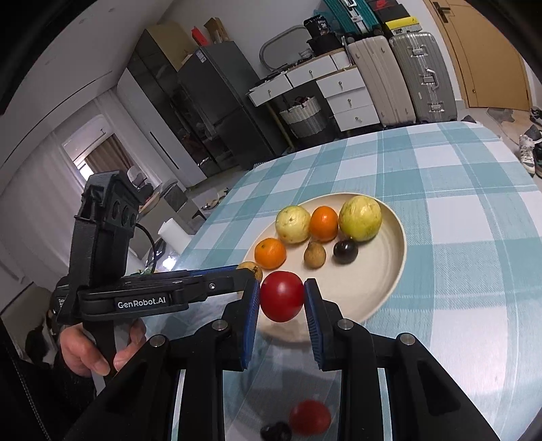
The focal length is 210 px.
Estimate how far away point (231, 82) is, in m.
1.606
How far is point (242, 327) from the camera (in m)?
0.078
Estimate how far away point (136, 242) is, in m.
0.981
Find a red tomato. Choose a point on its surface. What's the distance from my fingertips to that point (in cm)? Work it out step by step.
Where the fingertips would meet: at (282, 292), depth ≈ 12.9 cm
Red tomato: at (282, 300), depth ≈ 11.3 cm
Ahead = object depth - fingertip depth = 11.3 - 12.9 = -1.6 cm
Right of the fingertips ≈ 0.0 cm
Down from the fingertips ≈ 0.0 cm
Straight-line distance = √(ahead² + right² + down²) = √((-1.6)² + 0.0² + 0.0²) = 1.6 cm
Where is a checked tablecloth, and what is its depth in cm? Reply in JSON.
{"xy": [457, 237], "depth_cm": 15.7}
